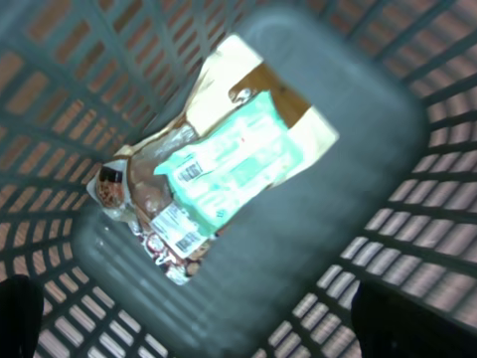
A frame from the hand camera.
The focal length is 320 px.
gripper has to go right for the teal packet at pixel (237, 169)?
yes
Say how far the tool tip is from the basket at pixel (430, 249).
218 millimeters
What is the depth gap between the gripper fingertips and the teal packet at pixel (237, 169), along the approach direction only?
194 millimeters
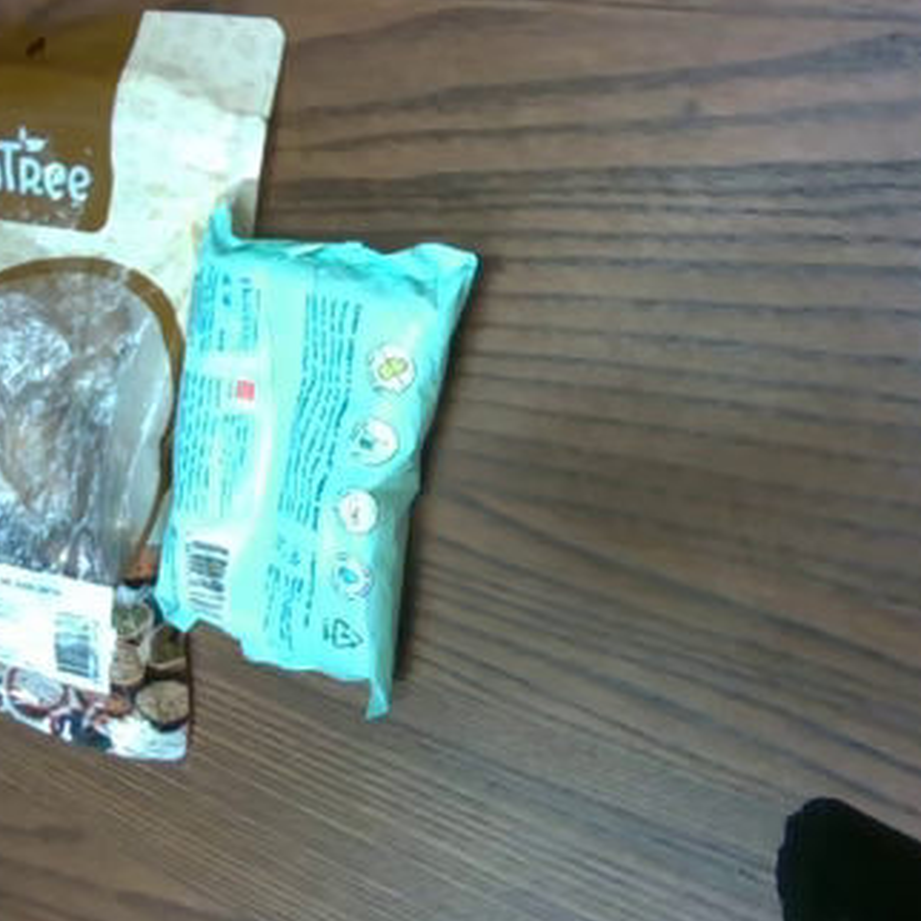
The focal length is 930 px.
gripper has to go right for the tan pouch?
no
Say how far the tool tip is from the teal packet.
157 millimeters
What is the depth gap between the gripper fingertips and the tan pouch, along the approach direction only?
198 millimeters
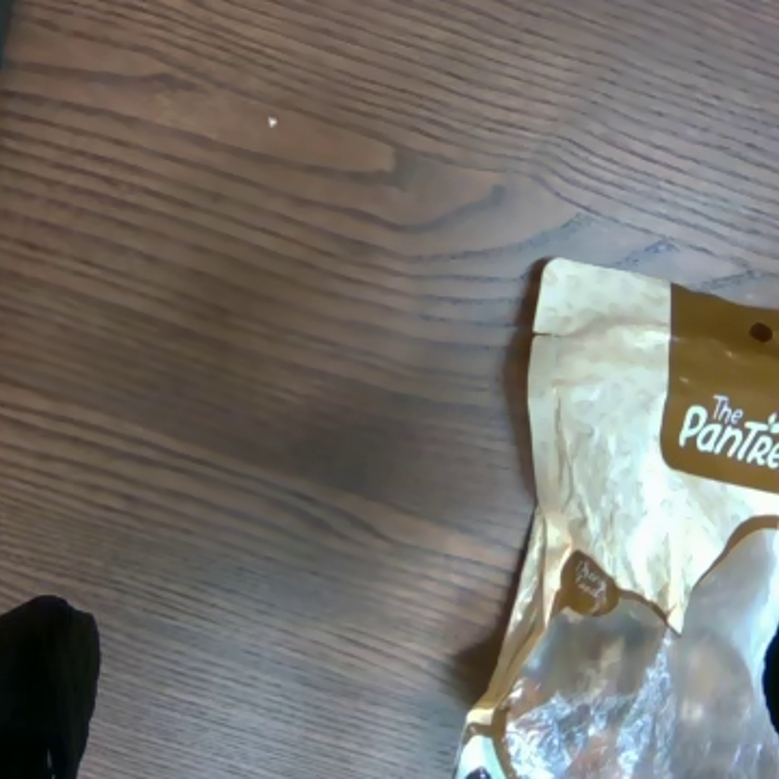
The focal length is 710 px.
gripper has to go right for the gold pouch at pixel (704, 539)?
yes
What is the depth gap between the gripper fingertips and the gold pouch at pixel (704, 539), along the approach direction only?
111 millimeters
